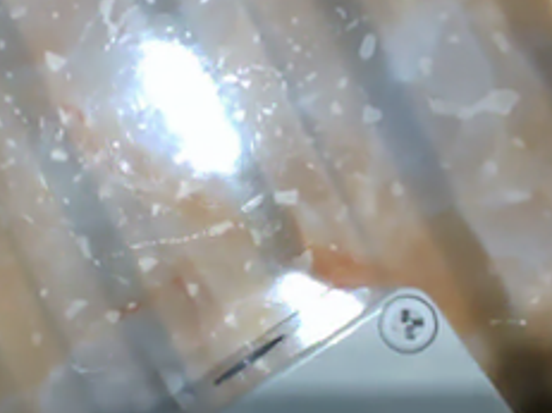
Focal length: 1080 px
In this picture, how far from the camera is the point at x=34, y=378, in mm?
299 millimetres
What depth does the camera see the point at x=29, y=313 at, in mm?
300 millimetres
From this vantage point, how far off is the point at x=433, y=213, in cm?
31.5 centimetres
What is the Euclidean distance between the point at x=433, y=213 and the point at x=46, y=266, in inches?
4.3 inches
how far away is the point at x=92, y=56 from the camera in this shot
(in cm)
30.6 centimetres
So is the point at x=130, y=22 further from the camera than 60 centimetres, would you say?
no
